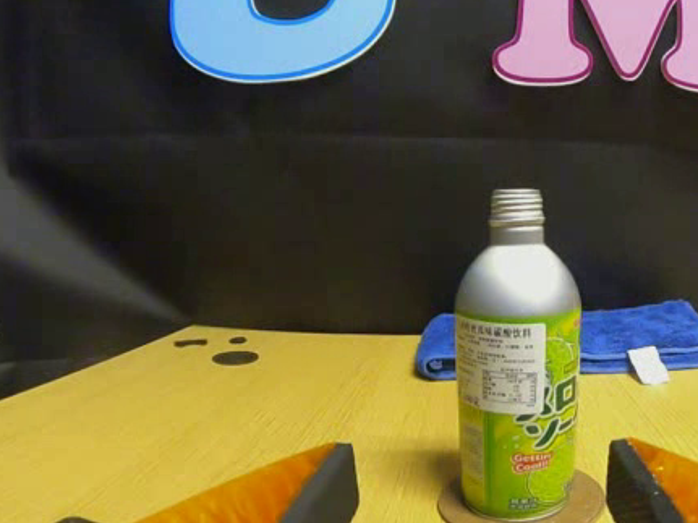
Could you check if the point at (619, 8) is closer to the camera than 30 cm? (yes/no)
No

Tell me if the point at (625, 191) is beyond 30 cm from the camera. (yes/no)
Yes

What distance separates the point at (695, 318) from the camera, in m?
0.495 m

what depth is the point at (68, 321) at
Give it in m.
0.761 m

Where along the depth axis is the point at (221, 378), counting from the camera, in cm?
54.4 cm

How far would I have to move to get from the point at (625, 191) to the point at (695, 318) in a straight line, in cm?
20.4 cm

